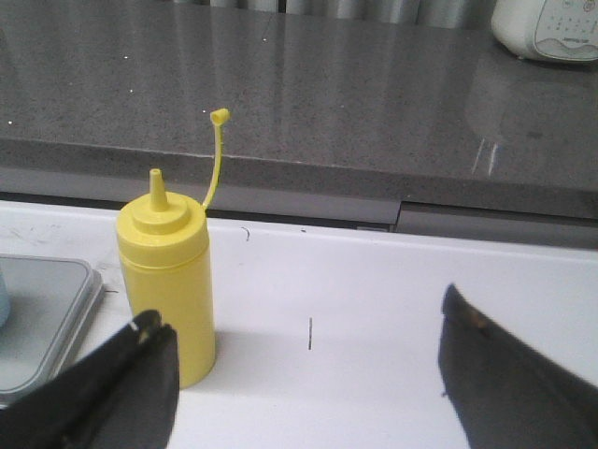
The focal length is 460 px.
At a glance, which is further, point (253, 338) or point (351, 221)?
point (351, 221)

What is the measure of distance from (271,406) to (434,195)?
29.8cm

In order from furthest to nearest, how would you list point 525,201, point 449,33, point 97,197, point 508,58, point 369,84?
point 449,33, point 508,58, point 369,84, point 97,197, point 525,201

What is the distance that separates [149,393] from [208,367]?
323 mm

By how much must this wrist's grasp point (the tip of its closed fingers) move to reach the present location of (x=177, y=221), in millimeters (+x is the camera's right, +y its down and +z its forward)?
(-82, -27, 188)

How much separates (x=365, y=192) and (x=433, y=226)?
0.351 feet

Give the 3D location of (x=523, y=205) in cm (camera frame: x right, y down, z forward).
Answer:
(26.4, -1.0, 53.7)

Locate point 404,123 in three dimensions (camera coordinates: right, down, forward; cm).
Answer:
(14.6, -12.1, 62.2)

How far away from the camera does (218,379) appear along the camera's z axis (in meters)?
0.405

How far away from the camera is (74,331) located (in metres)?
0.408

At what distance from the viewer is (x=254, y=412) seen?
383 mm

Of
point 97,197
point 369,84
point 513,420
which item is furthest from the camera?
point 369,84

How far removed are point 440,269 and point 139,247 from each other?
359 mm

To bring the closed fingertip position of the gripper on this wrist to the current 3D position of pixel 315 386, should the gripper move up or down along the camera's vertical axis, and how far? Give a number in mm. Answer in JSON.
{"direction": "down", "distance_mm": 119}

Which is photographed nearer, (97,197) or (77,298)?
(77,298)

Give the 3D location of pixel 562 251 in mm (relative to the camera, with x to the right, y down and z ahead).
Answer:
(329, 46, 575)

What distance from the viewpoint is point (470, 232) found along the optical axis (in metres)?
0.581

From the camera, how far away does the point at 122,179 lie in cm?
55.1

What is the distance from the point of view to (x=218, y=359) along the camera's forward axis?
42.0cm

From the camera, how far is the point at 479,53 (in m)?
0.883

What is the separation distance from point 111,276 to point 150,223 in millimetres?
225

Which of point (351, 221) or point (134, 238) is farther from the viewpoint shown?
point (351, 221)

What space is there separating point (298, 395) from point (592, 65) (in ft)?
2.747

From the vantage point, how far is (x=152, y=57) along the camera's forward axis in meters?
0.750

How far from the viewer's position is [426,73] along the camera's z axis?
0.780 meters

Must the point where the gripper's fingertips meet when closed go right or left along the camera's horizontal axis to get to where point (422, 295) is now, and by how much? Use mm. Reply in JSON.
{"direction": "right", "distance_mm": 134}

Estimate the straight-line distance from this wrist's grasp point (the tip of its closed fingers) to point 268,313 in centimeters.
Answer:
35.8
